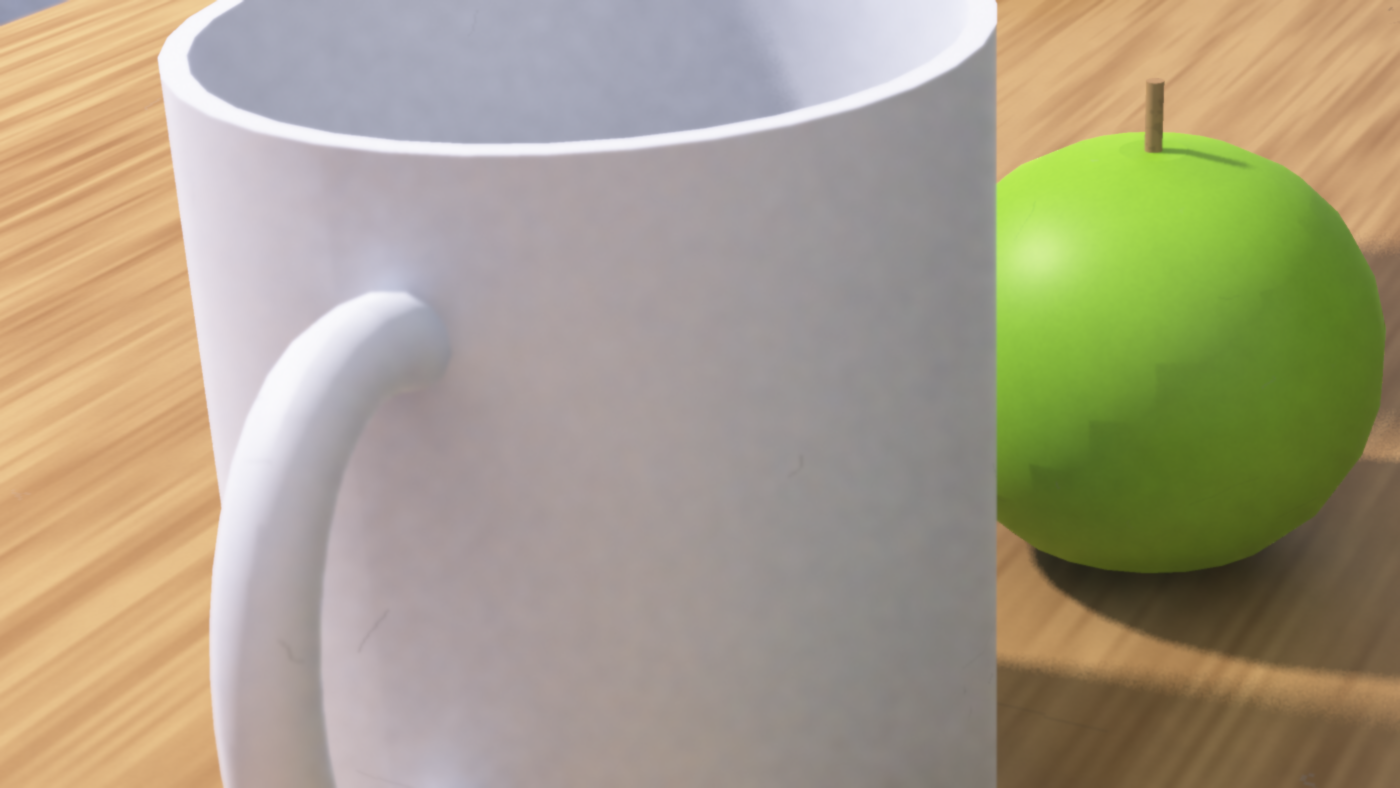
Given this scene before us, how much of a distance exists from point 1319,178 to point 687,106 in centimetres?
23.4

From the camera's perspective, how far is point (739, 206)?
0.785 feet

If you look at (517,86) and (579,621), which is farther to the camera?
(517,86)

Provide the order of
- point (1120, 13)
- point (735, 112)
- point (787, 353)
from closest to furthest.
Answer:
point (787, 353) < point (735, 112) < point (1120, 13)

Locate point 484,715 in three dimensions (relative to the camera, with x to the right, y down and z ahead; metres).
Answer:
(-0.023, 0.034, 0.261)

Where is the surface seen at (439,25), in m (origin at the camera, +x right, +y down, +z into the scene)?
(-0.033, -0.047, 0.315)

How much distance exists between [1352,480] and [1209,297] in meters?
0.07

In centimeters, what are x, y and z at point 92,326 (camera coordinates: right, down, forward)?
(-11.6, -1.3, 47.4)

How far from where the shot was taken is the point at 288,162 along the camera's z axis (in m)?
0.24

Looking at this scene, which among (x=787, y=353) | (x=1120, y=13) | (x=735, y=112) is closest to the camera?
(x=787, y=353)

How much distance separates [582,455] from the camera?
0.25m

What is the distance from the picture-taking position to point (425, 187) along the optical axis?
0.24m

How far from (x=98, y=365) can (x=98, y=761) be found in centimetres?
14.0

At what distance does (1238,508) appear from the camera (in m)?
0.34

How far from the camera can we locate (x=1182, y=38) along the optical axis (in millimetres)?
614

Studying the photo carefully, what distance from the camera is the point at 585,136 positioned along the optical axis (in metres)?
0.33

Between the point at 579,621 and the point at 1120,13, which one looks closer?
the point at 579,621

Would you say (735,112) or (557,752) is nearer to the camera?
(557,752)

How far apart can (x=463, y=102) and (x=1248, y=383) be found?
0.360 feet

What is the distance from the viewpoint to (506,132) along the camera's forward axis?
323mm

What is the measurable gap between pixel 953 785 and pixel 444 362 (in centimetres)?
8.4

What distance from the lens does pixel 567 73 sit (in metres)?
0.32

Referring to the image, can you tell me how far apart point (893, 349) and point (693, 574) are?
3.1 centimetres
